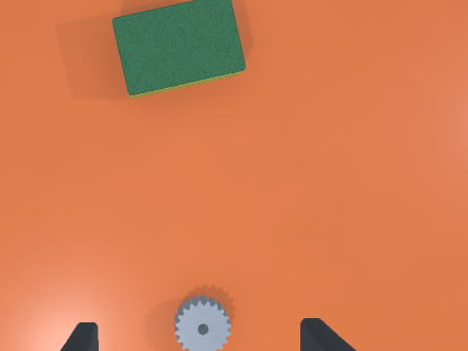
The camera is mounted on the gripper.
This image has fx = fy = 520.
- sideways move needed to align with the gear at (205, 316)? [cm]
- The left/right displacement of the gear at (205, 316) relative to the tool tip is 2.7 cm to the right.
- How far ahead, along the approach direction, is the gear at (205, 316) from the gripper fingers? [cm]
- Ignoring sideways offset, the gear at (205, 316) is ahead of the fingertips along the gripper's axis by 30.9 cm.
- What depth would a depth sensor at the camera report for the sponge at (178, 46)? [cm]
- The depth at the sponge at (178, 46) is 44.5 cm.
- Say how the jaws should travel, in their own frame, to arrive at the point at (290, 56). [cm]
- The fingertips will meet the point at (290, 56) after a gripper-frame move of 10.8 cm to the right, 13.8 cm up and 33.4 cm forward.
- How do I reposition the tool tip sideways and up or down so it's aimed at the point at (36, 102)? [cm]
- Getting the TCP in line with the point at (36, 102) takes 12.7 cm to the left and 9.5 cm up.
- Tell me the along-axis distance from the gripper's tips to the point at (36, 102). [cm]
- Along the gripper's pointing direction, the point at (36, 102) lies ahead of the fingertips by 33.0 cm.
- up or down, gripper frame, gripper line to the sponge at (178, 46), how far
[cm]
- The up/down offset of the sponge at (178, 46) from the tool axis, in the gripper's own frame, is 14.1 cm up.
